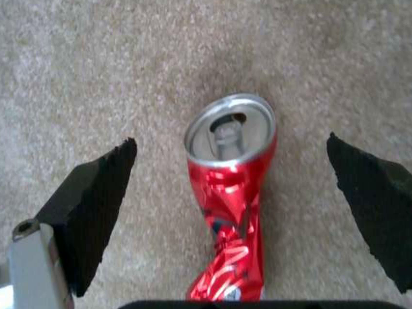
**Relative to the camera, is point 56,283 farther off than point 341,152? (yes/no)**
no

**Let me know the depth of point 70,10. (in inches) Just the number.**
7.0

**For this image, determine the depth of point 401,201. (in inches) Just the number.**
3.0

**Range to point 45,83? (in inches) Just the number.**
7.8

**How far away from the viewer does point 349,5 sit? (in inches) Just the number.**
5.2

